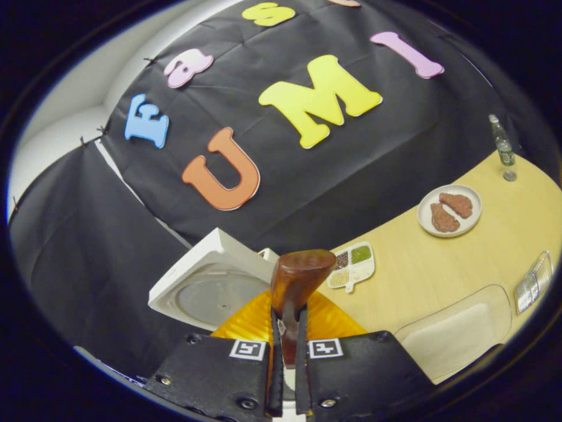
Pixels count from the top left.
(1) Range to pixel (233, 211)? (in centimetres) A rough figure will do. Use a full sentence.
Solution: The distance from the camera to pixel (233, 211) is 77 centimeters.
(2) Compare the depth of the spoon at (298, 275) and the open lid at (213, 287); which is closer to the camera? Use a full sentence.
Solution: Looking at the spoon at (298, 275) and the open lid at (213, 287), what sits nearer the lens is the spoon.
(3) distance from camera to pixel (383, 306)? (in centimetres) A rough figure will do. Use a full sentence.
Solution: From where the picture was taken, pixel (383, 306) is about 35 centimeters away.
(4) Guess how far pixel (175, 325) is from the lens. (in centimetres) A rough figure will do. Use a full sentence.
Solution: Seen from the camera, pixel (175, 325) lies at a depth of 78 centimeters.
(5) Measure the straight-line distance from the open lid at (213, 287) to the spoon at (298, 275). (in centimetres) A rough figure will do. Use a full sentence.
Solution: Between the open lid at (213, 287) and the spoon at (298, 275), the distance is 20 centimeters.
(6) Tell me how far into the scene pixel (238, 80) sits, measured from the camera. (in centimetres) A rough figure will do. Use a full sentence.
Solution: In this image, the depth of pixel (238, 80) is roughly 54 centimeters.
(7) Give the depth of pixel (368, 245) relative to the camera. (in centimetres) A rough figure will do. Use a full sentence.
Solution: In camera coordinates, pixel (368, 245) has a depth of 55 centimeters.
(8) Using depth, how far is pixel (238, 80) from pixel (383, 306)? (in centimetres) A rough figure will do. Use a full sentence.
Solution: The 3D distance between pixel (238, 80) and pixel (383, 306) comes to 95 centimeters.
